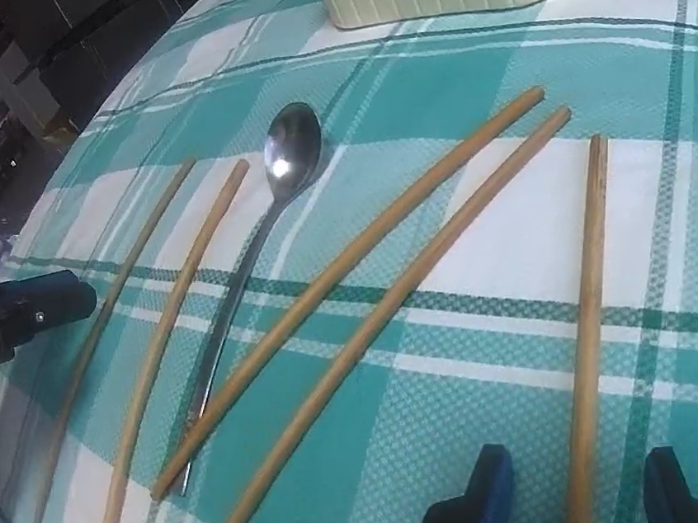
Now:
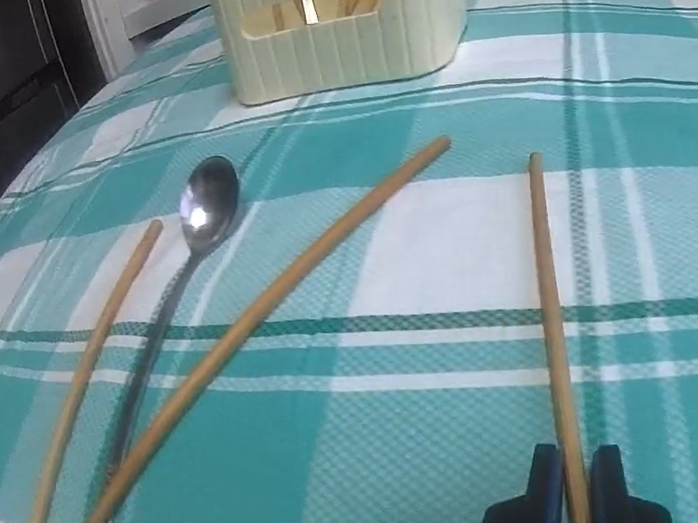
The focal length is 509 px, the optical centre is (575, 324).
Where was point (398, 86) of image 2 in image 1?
[498, 16]
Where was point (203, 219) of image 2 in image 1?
[285, 167]
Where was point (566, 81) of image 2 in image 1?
[678, 26]
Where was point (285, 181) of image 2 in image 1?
[372, 124]
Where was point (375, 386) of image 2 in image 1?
[435, 370]
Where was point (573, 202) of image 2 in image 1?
[662, 182]
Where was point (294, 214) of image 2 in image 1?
[377, 165]
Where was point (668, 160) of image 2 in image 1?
out of view
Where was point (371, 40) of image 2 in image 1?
out of view
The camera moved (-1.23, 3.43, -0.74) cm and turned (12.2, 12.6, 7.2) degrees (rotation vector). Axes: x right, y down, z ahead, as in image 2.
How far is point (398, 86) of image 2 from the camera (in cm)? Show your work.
Same point in image 1: (498, 16)
Lens distortion: too large to triangulate
Depth by eye: about 27.1 cm
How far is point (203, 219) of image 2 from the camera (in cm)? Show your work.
Same point in image 1: (285, 167)
Lens distortion: too large to triangulate
Depth by eye: about 17.6 cm
